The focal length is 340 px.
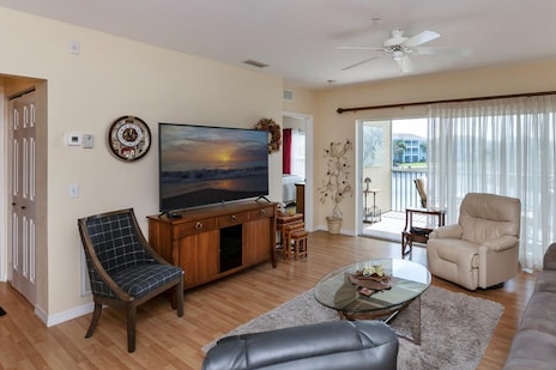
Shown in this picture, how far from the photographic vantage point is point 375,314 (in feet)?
8.32

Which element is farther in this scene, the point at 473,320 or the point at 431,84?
the point at 431,84

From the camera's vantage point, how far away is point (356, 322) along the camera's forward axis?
1.09m

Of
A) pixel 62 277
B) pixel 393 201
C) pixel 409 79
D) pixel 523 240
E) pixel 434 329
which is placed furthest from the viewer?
pixel 393 201

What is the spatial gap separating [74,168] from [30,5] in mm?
1331

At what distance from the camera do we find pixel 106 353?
9.04ft

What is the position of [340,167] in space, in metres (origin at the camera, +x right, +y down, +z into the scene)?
(1.17, -0.34, 6.08)

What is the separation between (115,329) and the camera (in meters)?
3.10

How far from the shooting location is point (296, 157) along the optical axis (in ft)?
28.5

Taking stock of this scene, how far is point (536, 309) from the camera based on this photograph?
6.74 ft

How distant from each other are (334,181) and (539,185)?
317 cm

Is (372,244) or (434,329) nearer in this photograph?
(434,329)

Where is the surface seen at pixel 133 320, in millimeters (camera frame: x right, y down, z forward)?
(-1045, 990, 2726)

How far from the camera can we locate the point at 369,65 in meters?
4.15

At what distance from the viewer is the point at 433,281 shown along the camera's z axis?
376 cm

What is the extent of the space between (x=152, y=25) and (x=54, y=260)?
2.23 m

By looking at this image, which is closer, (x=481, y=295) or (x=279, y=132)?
(x=481, y=295)

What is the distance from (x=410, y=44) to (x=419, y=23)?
1.47 feet

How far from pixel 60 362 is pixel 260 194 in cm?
253

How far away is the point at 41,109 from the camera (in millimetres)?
3179

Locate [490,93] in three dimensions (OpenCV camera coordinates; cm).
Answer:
(289, -123, 425)

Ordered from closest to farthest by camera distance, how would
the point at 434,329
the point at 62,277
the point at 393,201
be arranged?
the point at 434,329 < the point at 62,277 < the point at 393,201

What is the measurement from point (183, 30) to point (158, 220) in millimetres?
1879
